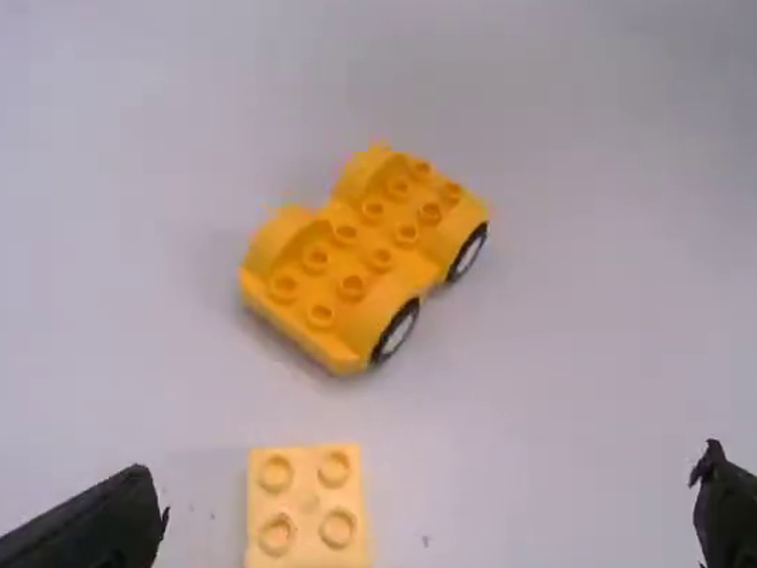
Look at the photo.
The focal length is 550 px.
How far does the hand have to reach forward to get level with the four-stud yellow brick at pixel (308, 533)?
3.2 cm.
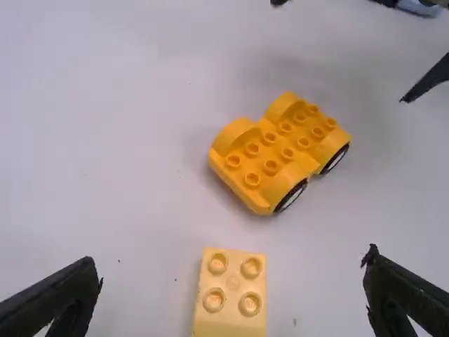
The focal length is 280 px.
How far does the hand have to reach forward to get level with the pale yellow brick at pixel (231, 284)?
2.0 cm.
